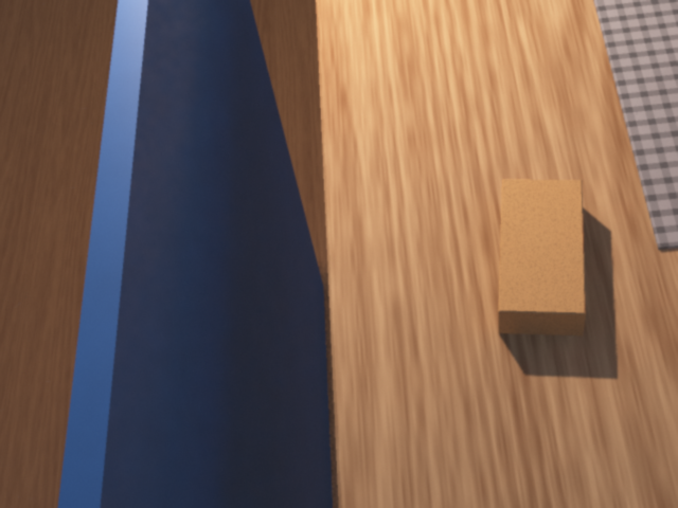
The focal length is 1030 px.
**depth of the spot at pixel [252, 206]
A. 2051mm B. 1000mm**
B.

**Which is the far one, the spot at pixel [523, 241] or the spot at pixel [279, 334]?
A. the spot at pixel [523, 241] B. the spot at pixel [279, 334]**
B.

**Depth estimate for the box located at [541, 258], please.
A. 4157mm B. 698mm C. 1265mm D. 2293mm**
B.

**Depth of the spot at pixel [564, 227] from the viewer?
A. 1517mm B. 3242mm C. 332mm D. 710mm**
D.

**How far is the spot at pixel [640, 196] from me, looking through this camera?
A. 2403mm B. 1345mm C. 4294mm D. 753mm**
D.

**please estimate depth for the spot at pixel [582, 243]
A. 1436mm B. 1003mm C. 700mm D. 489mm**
C.

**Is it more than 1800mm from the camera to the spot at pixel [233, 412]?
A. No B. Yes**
A.

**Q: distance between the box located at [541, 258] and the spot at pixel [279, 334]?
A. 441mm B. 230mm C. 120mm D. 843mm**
A.

